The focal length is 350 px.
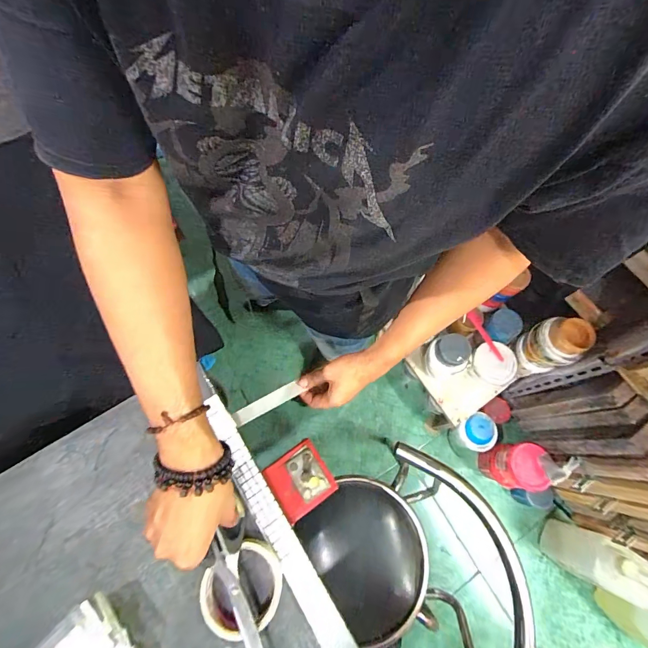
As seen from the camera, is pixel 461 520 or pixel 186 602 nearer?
pixel 186 602

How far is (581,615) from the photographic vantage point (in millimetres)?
1178

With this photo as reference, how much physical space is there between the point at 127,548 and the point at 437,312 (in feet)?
1.572

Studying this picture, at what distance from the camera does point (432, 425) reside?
133.9cm

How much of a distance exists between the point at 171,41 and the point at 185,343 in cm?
23.9

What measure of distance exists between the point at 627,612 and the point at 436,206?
1.638 meters

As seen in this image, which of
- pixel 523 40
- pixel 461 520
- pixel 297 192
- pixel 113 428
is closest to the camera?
pixel 523 40

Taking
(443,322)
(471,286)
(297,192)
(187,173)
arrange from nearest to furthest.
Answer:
1. (297,192)
2. (187,173)
3. (471,286)
4. (443,322)

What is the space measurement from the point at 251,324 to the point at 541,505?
3.984ft

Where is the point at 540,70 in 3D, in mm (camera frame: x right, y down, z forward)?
(89, -105, 138)

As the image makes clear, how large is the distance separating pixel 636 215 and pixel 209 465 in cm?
39.2

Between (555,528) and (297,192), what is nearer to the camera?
(297,192)

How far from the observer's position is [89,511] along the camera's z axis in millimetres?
467

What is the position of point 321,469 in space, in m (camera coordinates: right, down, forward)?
(-0.002, 0.200, 0.502)

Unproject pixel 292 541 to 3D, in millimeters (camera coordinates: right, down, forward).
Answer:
(-39, 271, 459)

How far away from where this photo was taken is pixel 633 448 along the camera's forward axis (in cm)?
81.0

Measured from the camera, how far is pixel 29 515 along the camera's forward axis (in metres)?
0.469

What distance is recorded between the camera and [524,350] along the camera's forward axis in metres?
1.062

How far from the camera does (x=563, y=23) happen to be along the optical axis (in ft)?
0.408

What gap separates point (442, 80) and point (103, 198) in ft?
0.885

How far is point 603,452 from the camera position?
89.5 cm

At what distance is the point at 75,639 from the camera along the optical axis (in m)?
0.421
